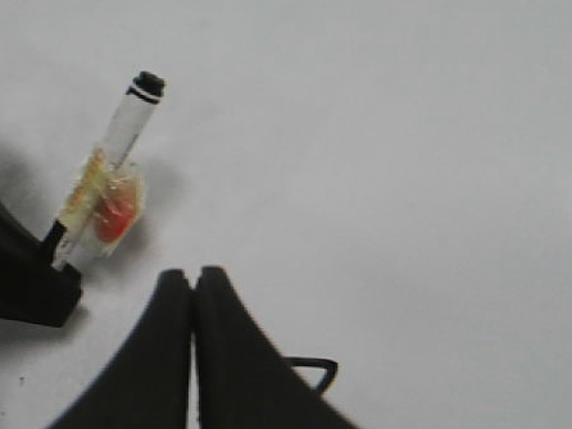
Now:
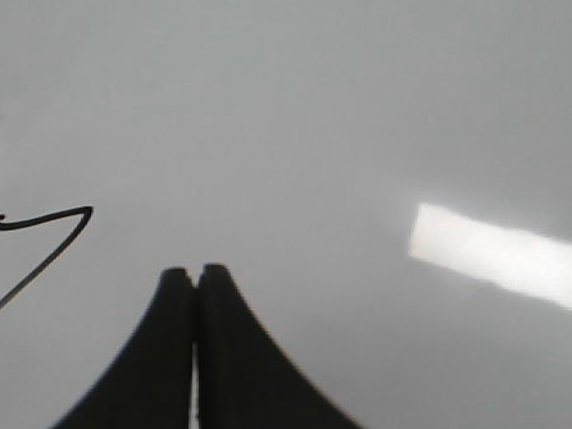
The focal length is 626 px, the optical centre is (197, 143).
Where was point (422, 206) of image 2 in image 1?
out of view
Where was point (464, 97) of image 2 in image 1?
out of view
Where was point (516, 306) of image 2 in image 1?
out of view
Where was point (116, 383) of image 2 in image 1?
on the gripper
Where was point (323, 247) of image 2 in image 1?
out of view
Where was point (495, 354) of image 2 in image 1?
out of view
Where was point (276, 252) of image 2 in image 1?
out of view
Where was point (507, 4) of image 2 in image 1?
out of view
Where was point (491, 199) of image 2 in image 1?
out of view
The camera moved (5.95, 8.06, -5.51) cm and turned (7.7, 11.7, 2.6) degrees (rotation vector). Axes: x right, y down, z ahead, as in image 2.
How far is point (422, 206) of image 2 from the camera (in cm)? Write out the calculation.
In image 1: out of view, so can't triangulate
Depth by eye ~ 23.9 cm
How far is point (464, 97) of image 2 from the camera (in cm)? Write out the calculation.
In image 1: out of view, so can't triangulate
Depth by eye ~ 25.5 cm
